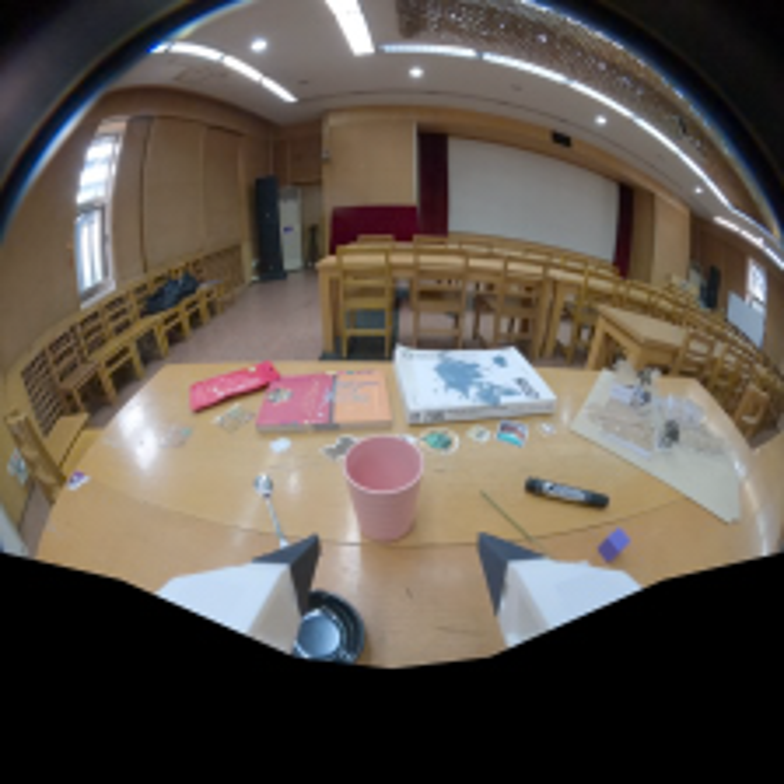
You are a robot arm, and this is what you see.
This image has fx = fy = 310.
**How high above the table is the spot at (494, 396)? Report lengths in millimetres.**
32

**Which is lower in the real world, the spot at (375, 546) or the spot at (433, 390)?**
spot at (375, 546)

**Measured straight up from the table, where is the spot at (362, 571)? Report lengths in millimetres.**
0

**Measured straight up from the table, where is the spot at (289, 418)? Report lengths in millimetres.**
18

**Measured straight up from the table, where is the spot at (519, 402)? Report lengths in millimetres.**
31

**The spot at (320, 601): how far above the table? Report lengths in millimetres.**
18

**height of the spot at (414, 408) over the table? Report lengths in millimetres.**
32

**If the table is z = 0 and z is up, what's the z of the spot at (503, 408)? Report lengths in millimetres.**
22

